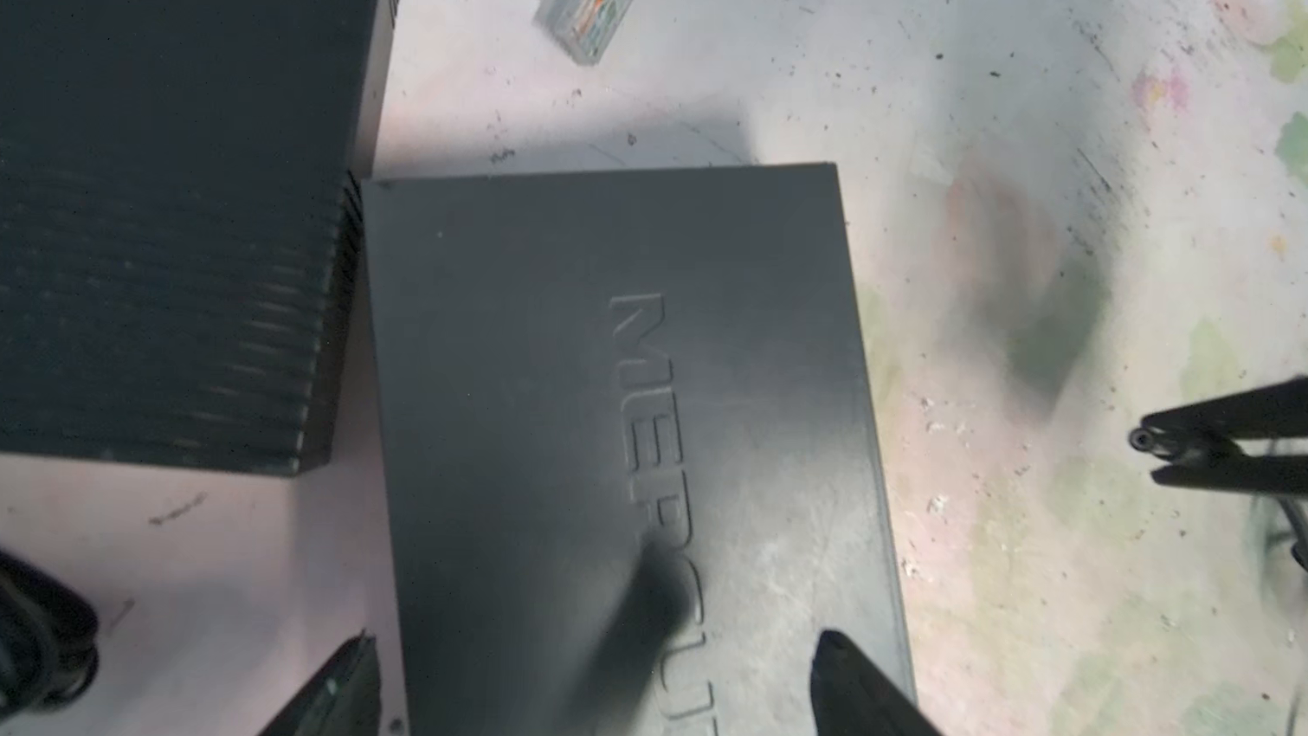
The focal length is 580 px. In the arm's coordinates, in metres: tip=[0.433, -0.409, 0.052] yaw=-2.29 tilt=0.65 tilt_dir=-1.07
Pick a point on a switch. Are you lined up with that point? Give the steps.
Switch: pixel (626, 475)
Spot straight below the gripper: (574, 642)
Gap right in the image ≈ 0.010 m
Gap up in the image ≈ 0.025 m
Image right, in the arm's axes = (cos(yaw), sin(yaw)) = (cos(-2.29), sin(-2.29)) = (-0.659, -0.752)
Image up, in the arm's axes = (-sin(yaw), cos(yaw)) = (0.752, -0.659)
Move = gap right × image right + gap up × image up = 0.010 × (-0.659, -0.752) + 0.025 × (0.752, -0.659) = (0.012, -0.024) m
New position = tip + move = (0.433, -0.409) + (0.012, -0.024) = (0.445, -0.433) m
Length of the move = √(0.012² + (-0.024)²) = 0.027 m
Lined up (within 0.02 m)? 0.027 ≥ 0.02, so no
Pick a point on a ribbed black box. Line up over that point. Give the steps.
Ribbed black box: pixel (124, 116)
Spot straight below the gripper: (574, 642)
Gap right in the image ≈ -0.077 m
Gap up in the image ≈ 0.083 m
Image right, in the arm's axes = (cos(yaw), sin(yaw)) = (cos(-2.29), sin(-2.29)) = (-0.659, -0.752)
Image up, in the arm's axes = (-sin(yaw), cos(yaw)) = (0.752, -0.659)
Move = gap right × image right + gap up × image up = -0.077 × (-0.659, -0.752) + 0.083 × (0.752, -0.659) = (0.113, 0.003) m
New position = tip + move = (0.433, -0.409) + (0.113, 0.003) = (0.546, -0.406) m
Length of the move = √(0.113² + 0.003²) = 0.113 m
Lined up before moving (within 0.02 m)? 0.113 ≥ 0.02, so no
